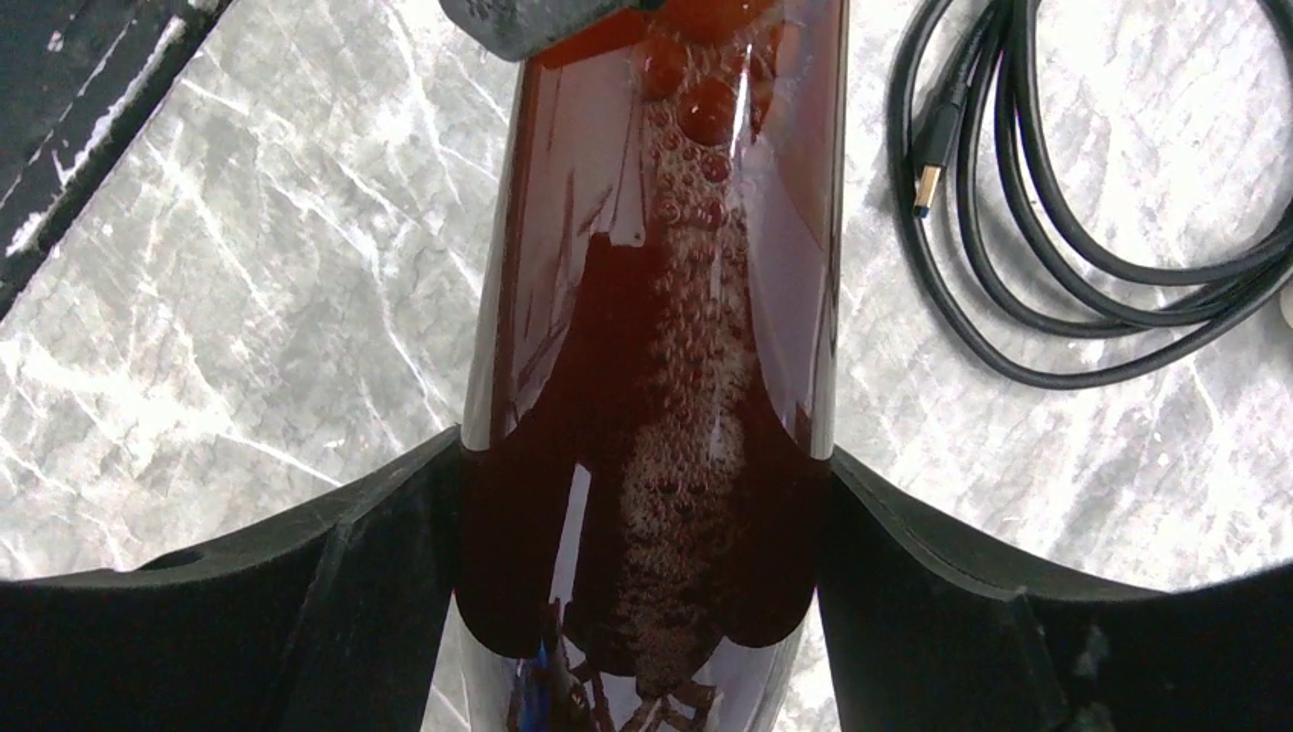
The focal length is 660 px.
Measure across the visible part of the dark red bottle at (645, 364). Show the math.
Real size ≈ 5.5 cm
Opposite edges: (475, 359), (833, 371)
Size in pixels = sqrt((833 - 475)^2 + (371 - 359)^2) = 358 px
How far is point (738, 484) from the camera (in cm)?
9.4
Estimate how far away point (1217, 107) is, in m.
0.21
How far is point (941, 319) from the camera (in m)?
0.22
